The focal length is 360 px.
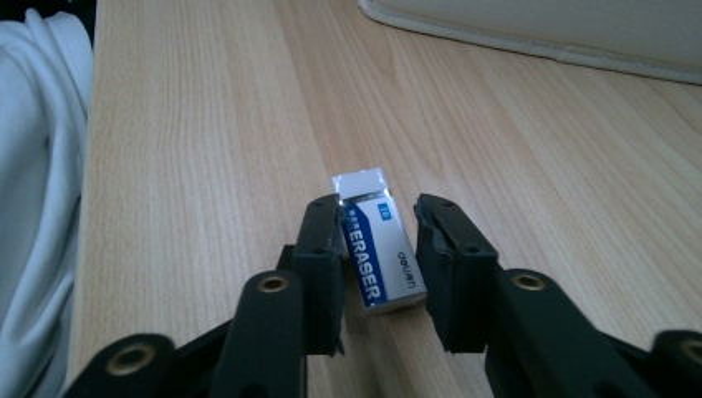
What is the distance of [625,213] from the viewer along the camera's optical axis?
0.122 m

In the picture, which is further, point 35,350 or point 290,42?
point 290,42

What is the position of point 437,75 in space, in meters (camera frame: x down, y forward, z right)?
(-0.053, 0.154, 0.038)

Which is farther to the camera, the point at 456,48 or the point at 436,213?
the point at 456,48

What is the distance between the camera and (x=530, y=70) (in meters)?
0.158

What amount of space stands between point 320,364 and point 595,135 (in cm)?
13.2

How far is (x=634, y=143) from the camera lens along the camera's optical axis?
0.453 feet

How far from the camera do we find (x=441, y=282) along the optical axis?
0.073 m

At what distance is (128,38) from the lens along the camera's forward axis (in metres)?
0.162

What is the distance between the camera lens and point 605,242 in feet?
0.381

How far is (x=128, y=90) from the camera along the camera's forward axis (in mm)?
145

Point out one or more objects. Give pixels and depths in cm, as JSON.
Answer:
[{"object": "white sleeve", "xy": [33, 206], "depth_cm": 14.2}]

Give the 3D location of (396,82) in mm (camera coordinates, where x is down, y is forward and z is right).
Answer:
(-49, 152, 19)

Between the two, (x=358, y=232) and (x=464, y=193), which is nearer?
(x=358, y=232)

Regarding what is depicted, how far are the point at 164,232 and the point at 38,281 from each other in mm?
55

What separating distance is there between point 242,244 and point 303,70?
8.2 centimetres

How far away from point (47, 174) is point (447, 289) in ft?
0.566

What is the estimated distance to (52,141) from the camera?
161 mm
